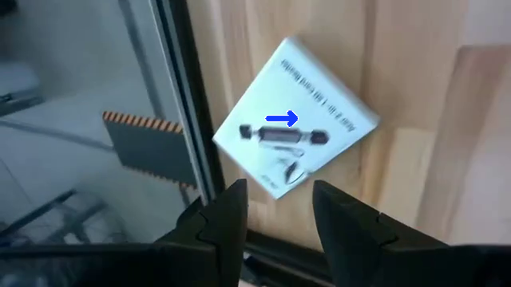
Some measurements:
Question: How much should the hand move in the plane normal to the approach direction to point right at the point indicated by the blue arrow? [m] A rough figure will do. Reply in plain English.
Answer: Move 0.02 m to the right and 0.01 m up.

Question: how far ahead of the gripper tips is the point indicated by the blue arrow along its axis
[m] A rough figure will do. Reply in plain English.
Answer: Looks like 0.09 m.

